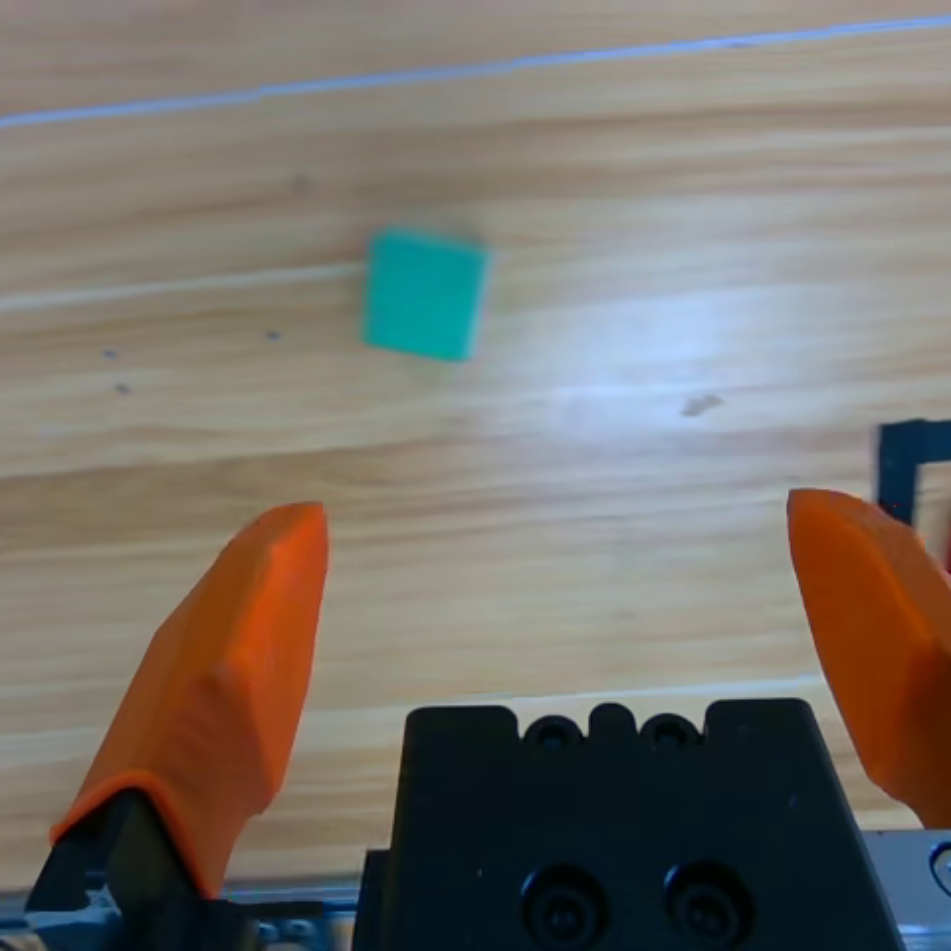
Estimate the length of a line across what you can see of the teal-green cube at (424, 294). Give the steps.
Real size: about 4.2 cm
Opposite edges: (365, 286), (482, 303)
Size in pixels = sqrt((482 - 365)^2 + (303 - 286)^2) = 118 px
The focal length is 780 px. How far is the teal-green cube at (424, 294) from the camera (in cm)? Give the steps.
Distance from the camera = focal length * real size / size in pixels = 780 * 4.2 / 118 = 27.8 cm
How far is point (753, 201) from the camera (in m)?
0.304
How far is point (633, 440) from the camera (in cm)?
34.1
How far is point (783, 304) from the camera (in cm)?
31.9
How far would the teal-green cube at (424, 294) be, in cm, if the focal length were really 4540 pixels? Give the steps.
Distance from the camera = focal length * real size / size in pixels = 4540 * 4.2 / 118 = 161.6 cm
